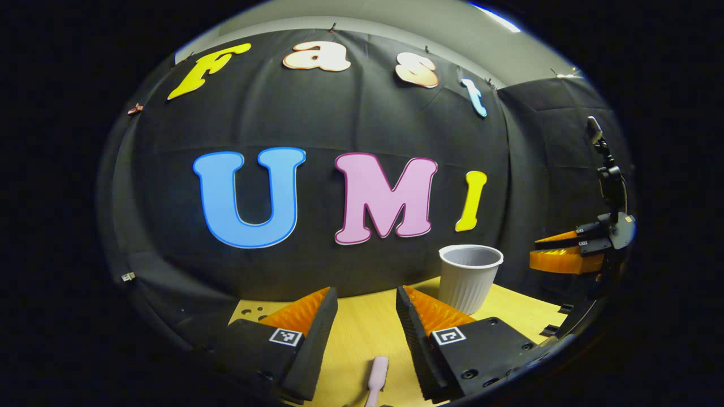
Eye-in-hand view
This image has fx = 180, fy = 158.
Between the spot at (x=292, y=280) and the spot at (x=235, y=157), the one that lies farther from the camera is the spot at (x=292, y=280).
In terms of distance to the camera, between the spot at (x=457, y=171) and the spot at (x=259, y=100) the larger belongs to the spot at (x=457, y=171).
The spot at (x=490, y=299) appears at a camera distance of 48.0 centimeters.
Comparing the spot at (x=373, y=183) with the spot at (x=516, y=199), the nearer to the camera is the spot at (x=373, y=183).
